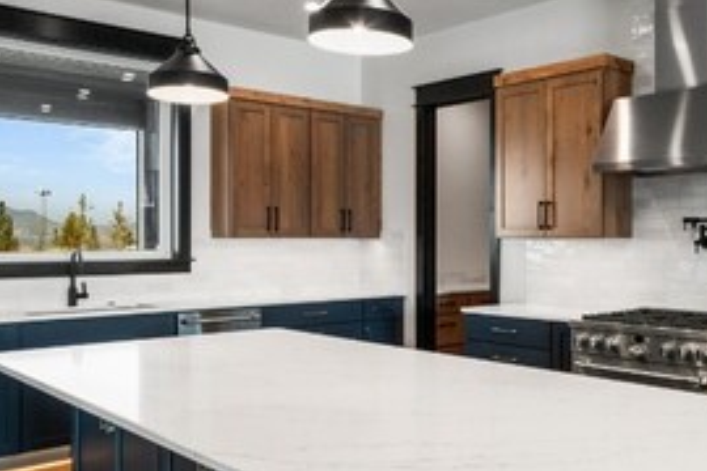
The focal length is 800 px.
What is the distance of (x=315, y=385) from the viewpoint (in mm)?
2441

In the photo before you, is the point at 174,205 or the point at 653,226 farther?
the point at 174,205

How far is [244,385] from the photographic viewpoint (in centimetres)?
249

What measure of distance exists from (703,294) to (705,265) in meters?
0.17

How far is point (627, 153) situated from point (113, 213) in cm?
355

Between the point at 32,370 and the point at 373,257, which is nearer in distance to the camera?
the point at 32,370

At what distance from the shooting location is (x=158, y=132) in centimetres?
601

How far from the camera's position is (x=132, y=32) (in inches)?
226

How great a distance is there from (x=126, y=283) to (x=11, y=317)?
0.99 m

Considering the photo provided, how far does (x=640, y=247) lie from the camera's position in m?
4.63

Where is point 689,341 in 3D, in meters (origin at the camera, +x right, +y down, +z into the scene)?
(1.60, 0.51, 3.57)

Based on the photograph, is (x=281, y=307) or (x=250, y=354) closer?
(x=250, y=354)

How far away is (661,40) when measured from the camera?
427 centimetres

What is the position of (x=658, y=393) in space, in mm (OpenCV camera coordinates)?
(848, 441, 2099)

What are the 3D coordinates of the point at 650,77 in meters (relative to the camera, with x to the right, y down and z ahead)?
(1.78, -0.95, 4.54)

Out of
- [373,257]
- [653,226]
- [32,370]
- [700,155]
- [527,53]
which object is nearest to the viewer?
[32,370]

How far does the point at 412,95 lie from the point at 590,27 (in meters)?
1.77

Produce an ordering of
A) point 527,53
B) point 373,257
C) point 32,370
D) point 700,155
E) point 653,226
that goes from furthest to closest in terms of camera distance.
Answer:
point 373,257
point 527,53
point 653,226
point 700,155
point 32,370

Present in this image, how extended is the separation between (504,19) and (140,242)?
3.03 meters

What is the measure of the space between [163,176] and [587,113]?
3071mm

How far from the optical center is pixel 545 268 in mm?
5288

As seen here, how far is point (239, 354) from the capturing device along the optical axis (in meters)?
3.11

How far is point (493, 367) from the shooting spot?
8.61 ft
